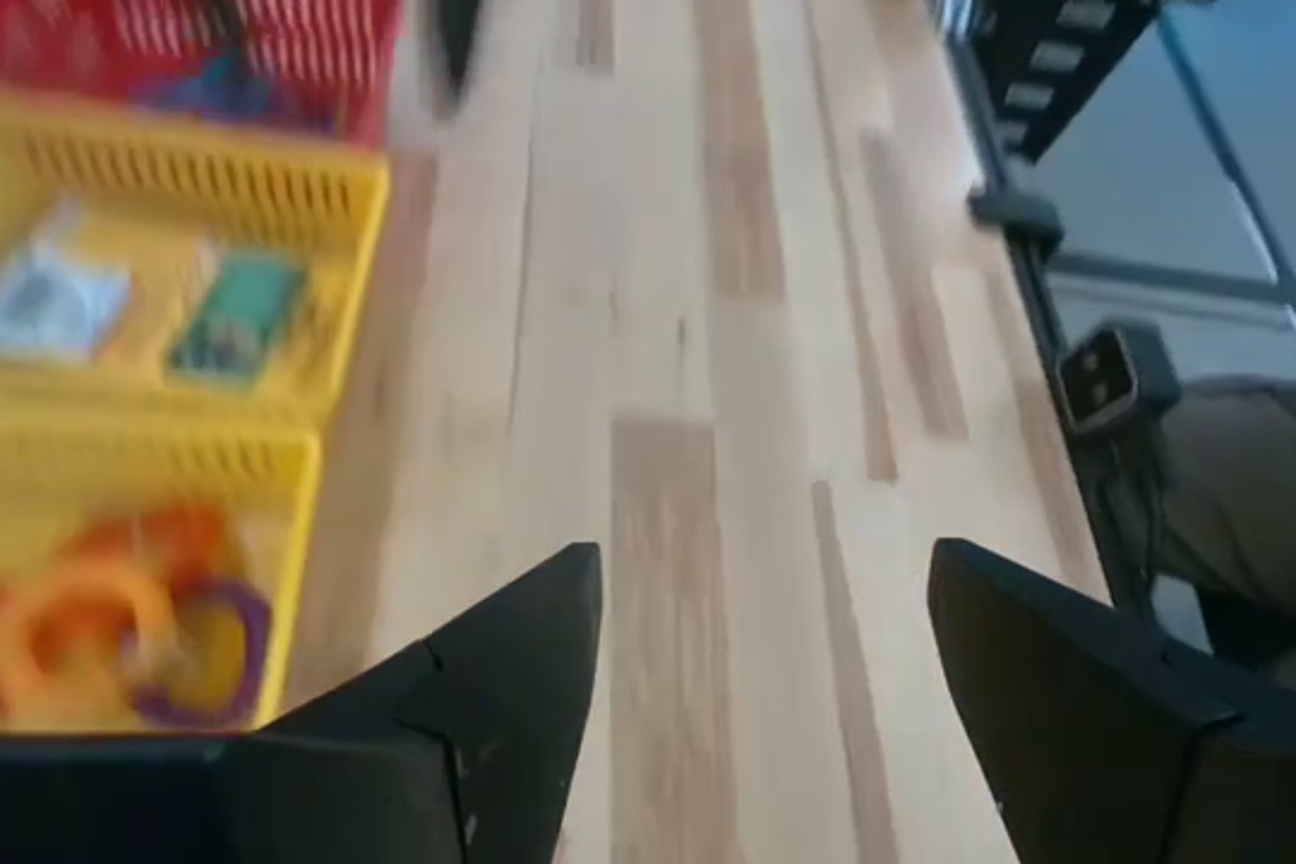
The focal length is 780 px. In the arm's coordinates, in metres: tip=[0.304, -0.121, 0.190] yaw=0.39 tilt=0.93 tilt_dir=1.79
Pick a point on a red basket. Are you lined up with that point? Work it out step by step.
Red basket: at (102, 49)
Spot straight below the gripper: (618, 785)
Gap right in the picture ≈ -0.265 m
Gap up in the picture ≈ 0.307 m
Picture right, in the arm's axes = (cos(yaw), sin(yaw)) = (cos(0.39), sin(0.39)) = (0.925, 0.380)
Picture up, in the arm's axes = (-sin(yaw), cos(yaw)) = (-0.380, 0.925)
Move = gap right × picture right + gap up × picture up = -0.265 × (0.925, 0.380) + 0.307 × (-0.380, 0.925) = (-0.362, 0.183) m
Target = tip + move = (0.304, -0.121) + (-0.362, 0.183) = (-0.058, 0.062) m
Length of the move = √((-0.362)² + 0.183²) = 0.406 m
Lined up (within 0.02 m)? 0.406 ≥ 0.02, so no
